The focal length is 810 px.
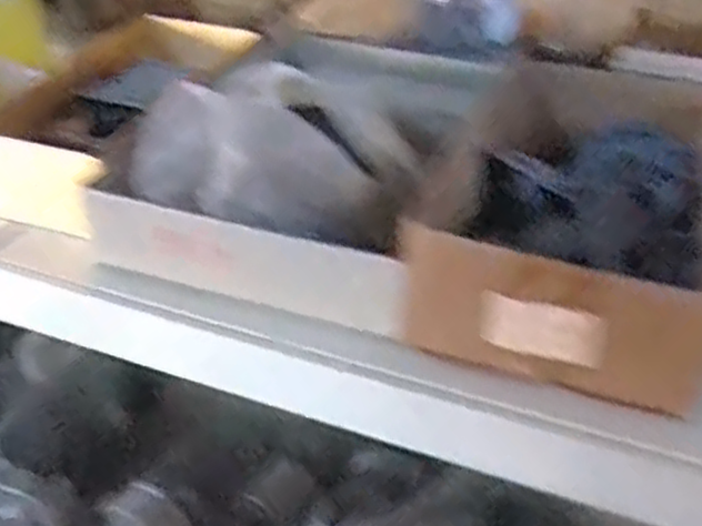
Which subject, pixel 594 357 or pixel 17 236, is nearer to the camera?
pixel 594 357

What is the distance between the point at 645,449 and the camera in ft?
1.513

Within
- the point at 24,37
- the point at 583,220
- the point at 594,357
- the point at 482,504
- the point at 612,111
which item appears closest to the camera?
the point at 594,357

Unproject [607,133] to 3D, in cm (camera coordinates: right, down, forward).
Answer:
(20.1, -10.2, 63.2)

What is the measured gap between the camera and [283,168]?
1.814ft

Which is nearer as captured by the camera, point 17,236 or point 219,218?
point 219,218

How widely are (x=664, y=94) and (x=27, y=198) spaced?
52.3 centimetres

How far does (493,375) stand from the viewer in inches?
20.15

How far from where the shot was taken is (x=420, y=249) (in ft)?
1.567

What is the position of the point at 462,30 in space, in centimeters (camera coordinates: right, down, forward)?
(10.1, -21.0, 72.9)

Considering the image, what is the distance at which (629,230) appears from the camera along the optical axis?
22.92 inches

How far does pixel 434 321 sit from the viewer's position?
1.667 ft

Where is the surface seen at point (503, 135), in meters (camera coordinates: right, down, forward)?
(0.116, -0.096, 0.611)

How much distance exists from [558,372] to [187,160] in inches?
11.07

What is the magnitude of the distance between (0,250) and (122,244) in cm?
10.1

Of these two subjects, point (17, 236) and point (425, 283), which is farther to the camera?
point (17, 236)

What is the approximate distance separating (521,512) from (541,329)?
326 millimetres

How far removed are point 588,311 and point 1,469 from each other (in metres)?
0.613

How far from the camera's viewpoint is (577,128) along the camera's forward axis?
63.0cm

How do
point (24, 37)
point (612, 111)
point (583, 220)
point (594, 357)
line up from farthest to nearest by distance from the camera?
point (24, 37) → point (612, 111) → point (583, 220) → point (594, 357)

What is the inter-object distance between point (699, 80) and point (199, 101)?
38.9cm

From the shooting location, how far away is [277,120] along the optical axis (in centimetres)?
55.8

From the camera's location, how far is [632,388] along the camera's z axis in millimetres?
471
